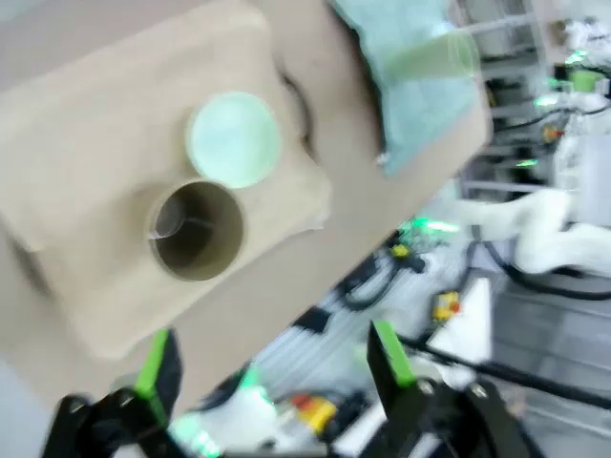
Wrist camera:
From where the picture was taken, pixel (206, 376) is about 18.8 inches away.
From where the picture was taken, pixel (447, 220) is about 37.3 inches away.
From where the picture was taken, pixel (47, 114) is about 12.0 inches away.
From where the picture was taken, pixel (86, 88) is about 12.8 inches away.
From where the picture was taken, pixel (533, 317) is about 121.4 inches away.
